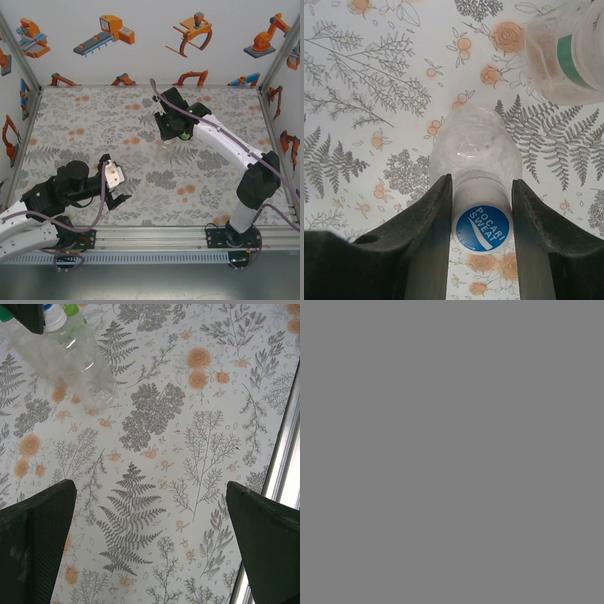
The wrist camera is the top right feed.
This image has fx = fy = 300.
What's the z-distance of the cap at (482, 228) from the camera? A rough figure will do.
13 centimetres

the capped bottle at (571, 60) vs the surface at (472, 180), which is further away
the surface at (472, 180)

